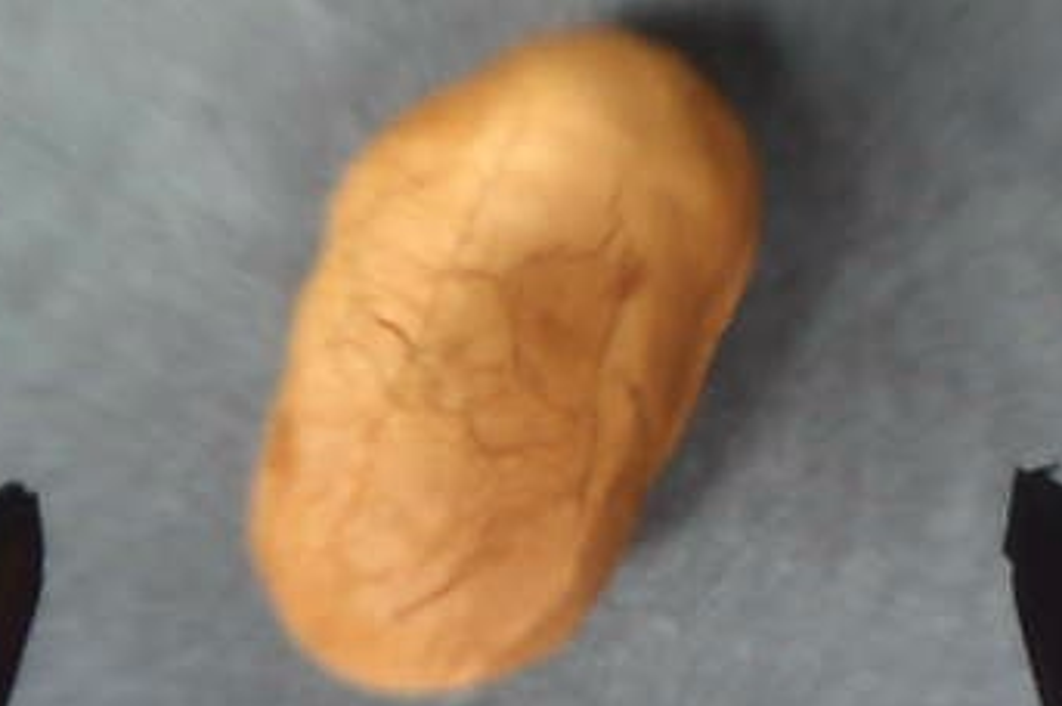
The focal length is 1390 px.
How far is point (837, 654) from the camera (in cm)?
20.0
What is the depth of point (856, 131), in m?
0.200
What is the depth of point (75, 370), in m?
0.229
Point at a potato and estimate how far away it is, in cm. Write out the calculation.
Location: (521, 289)
Endpoints: (352, 679), (627, 36)
Span in pixels = √((627 - 352)² + (679 - 36)²) = 699 px
Actual span ≈ 8.7 cm
Depth = focal length · actual span / span in pixels = 1390 · 8.7 / 699 = 17.3 cm
